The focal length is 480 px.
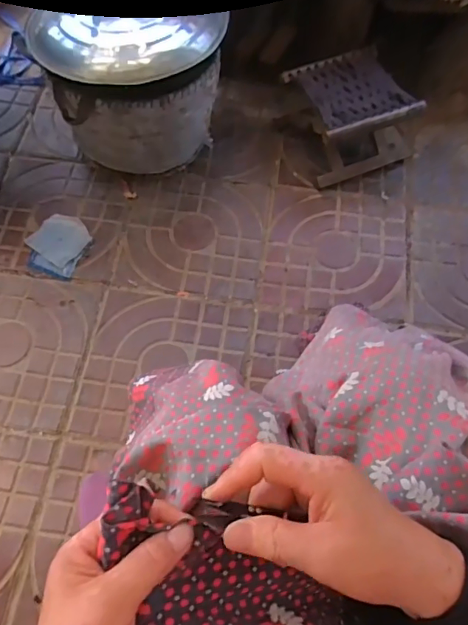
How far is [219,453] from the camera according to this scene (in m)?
0.355

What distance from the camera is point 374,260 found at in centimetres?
104.9

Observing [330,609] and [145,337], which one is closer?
[330,609]

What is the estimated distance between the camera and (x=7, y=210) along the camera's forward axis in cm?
107.9

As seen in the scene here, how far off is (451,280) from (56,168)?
0.939 metres

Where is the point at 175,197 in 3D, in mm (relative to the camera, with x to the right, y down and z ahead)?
(-136, -265, 1113)

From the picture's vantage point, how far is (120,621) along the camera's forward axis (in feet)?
0.844

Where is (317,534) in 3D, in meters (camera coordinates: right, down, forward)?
(0.048, 0.128, 0.277)

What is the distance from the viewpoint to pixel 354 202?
1.128m

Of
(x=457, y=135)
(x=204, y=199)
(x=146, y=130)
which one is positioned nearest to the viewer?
(x=146, y=130)

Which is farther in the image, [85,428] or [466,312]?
[466,312]

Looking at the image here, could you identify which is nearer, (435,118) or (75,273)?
(75,273)

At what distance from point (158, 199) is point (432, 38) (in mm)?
788

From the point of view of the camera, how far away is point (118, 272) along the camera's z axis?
1.025 meters

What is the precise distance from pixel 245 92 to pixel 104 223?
554mm

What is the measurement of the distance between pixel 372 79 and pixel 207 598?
1.108 metres

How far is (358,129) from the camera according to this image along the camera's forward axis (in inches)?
39.81

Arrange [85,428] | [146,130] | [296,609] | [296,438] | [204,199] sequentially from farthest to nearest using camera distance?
[204,199] → [146,130] → [85,428] → [296,438] → [296,609]

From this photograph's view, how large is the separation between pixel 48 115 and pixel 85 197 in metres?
0.292

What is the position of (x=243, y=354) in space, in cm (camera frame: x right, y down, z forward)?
(1.8, 8.3, 95.4)

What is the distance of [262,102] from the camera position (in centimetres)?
127.3

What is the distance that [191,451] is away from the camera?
0.355 metres

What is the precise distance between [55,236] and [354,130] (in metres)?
0.675
